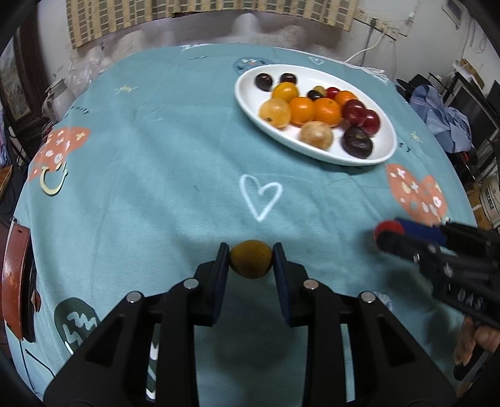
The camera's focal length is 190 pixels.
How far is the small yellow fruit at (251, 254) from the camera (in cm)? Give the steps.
Physical size ~ 2.4 cm
Edges: (251, 239), (251, 279)
Size in pixels = 279 - 239 = 40 px
Depth = focal length * physical size / size in pixels = 190 * 2.4 / 40 = 11.4 cm
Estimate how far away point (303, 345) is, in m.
0.12
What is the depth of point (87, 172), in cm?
17.4
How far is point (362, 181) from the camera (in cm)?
20.6
